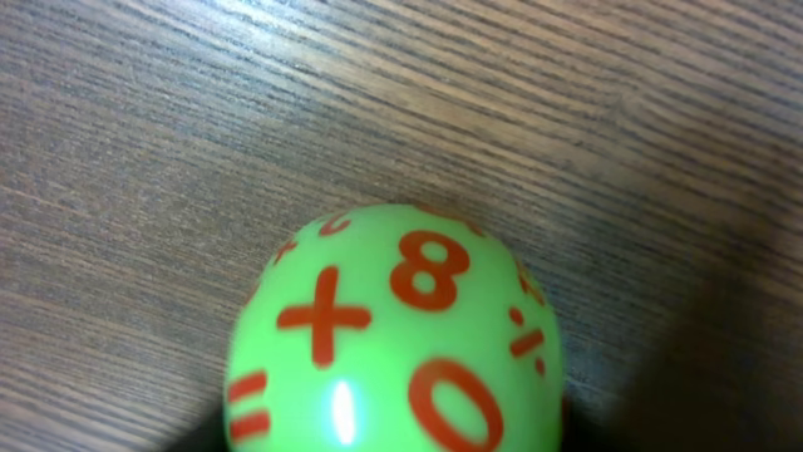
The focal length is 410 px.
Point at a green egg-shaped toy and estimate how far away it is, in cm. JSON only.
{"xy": [394, 355], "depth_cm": 5.4}
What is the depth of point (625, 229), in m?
0.103
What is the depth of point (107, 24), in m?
0.097
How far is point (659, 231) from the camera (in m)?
0.102
